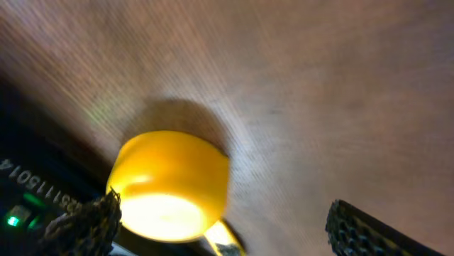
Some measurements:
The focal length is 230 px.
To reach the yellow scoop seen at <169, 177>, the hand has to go left.
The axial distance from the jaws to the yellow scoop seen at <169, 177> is 15 mm.
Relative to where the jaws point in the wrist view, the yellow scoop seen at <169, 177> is 5 mm up.
